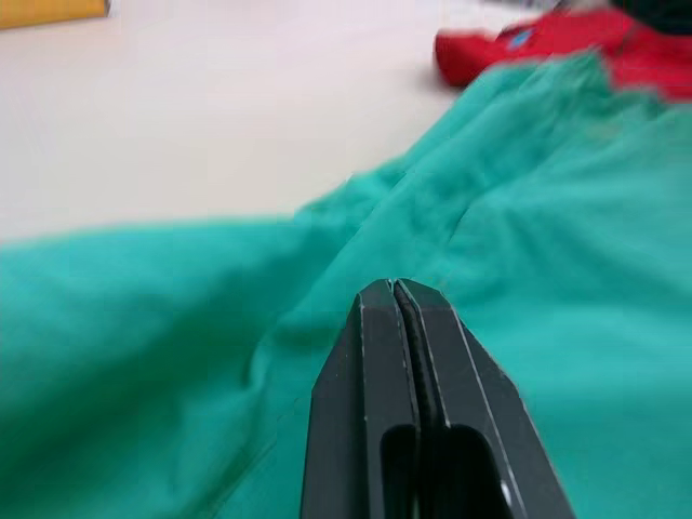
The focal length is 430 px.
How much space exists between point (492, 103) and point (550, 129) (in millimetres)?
30

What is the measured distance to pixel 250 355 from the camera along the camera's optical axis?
9.8 centimetres

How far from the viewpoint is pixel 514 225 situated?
143 mm

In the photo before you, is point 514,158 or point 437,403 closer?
point 437,403

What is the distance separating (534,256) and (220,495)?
0.111m

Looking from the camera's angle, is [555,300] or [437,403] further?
[555,300]

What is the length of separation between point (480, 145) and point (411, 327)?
0.131 m

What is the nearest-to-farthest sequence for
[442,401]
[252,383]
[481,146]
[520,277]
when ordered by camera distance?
[442,401], [252,383], [520,277], [481,146]

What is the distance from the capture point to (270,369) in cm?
9.5

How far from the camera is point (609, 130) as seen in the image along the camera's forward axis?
20.4cm

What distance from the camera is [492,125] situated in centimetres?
19.1

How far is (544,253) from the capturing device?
0.449ft

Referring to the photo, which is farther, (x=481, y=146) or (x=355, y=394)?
(x=481, y=146)

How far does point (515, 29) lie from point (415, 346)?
0.382 metres

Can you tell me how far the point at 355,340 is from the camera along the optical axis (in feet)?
0.225

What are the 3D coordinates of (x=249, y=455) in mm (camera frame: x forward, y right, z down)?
(86, -20, 40)

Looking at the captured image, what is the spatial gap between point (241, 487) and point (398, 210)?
0.090 meters

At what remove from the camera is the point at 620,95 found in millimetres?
226

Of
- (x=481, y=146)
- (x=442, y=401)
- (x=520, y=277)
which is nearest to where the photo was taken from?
(x=442, y=401)

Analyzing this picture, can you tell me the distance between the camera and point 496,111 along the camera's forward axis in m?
0.198

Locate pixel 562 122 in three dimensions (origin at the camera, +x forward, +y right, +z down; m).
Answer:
(0.208, 0.107, -0.067)

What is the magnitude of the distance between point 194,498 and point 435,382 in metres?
0.055

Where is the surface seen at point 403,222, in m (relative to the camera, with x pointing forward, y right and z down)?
(0.135, 0.018, -0.011)
